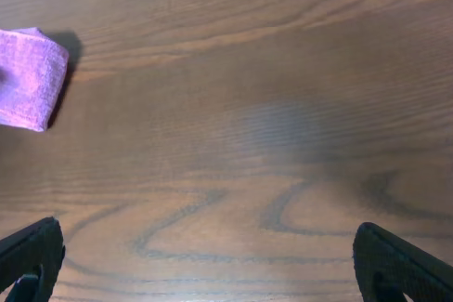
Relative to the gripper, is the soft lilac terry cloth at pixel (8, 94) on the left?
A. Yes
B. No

A

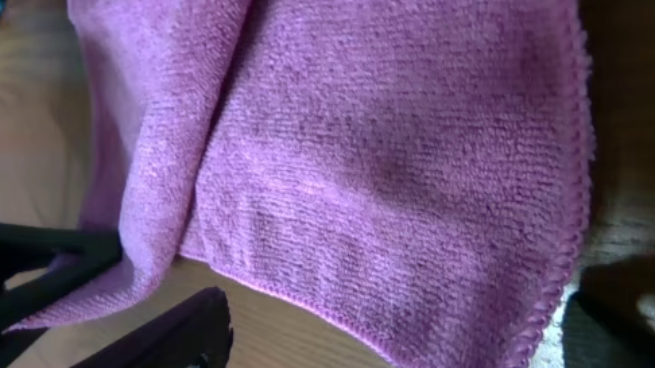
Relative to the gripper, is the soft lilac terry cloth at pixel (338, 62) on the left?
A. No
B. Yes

B

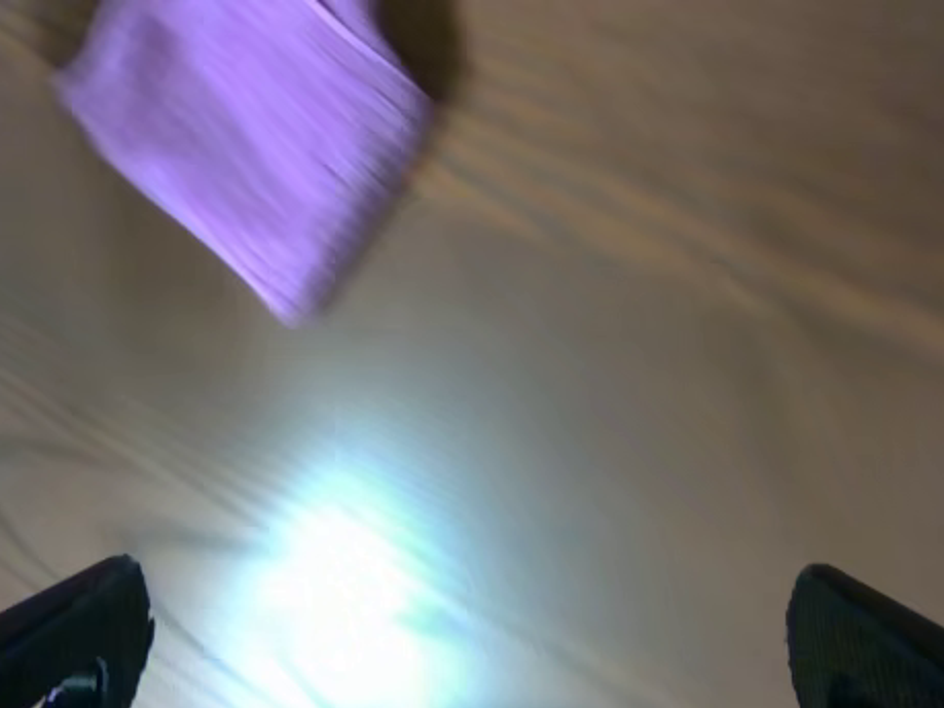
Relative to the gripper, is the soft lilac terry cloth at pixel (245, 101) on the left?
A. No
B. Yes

B

